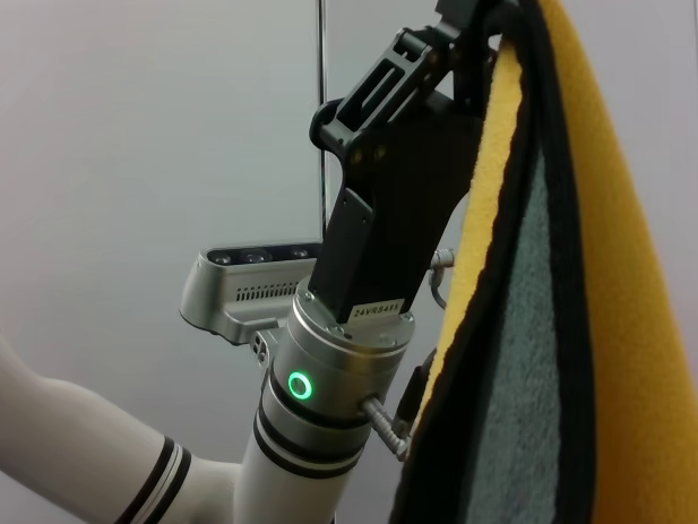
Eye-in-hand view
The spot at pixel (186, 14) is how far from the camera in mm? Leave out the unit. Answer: 669
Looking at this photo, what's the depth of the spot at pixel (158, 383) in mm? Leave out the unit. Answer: 637
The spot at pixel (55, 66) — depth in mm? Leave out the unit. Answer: 658
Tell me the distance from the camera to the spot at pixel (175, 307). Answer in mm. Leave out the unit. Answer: 644
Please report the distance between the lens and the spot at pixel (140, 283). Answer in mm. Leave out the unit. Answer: 644
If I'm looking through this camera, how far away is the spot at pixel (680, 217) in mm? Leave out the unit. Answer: 695
